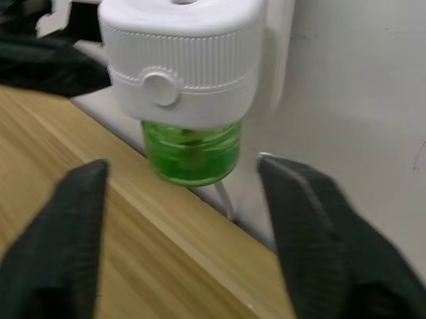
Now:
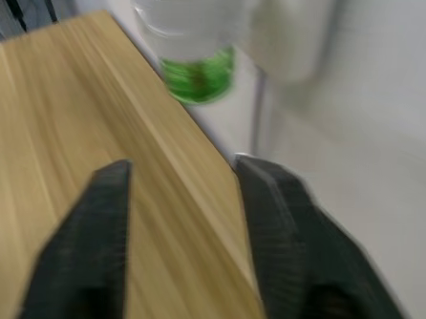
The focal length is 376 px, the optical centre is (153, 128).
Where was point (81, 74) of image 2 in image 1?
[12, 136]
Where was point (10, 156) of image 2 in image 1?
out of view
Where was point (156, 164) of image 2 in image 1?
[119, 214]
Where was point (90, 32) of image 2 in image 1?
[11, 92]
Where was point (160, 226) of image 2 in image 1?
[144, 279]
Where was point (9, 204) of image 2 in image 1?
out of view
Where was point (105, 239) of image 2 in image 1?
on the gripper
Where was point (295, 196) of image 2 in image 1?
on the gripper
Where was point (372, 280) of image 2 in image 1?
on the gripper
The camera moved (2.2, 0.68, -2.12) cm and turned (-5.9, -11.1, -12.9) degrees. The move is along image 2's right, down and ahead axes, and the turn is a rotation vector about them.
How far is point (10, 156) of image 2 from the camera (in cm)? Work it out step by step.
In image 1: out of view, so can't triangulate
Estimated depth ≈ 43.7 cm
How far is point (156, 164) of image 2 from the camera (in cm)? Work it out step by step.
In image 1: (119, 214)
Lens distortion: small
Without the rotation = (119, 214) rotated by (5.9, 11.1, 12.9) degrees = (178, 173)
Shift in x = 178 − 156 = 22 px
Pixels from centre = 178 − 153 = 25 px
Depth = (focal length × move right − pixels from centre × move ahead) ÷ shift = (376 × 2.2 − 25 × (-2.12)) ÷ 22 = (827.2 − (-53)) ÷ 22 = 880.2 ÷ 22 = 40.0 cm
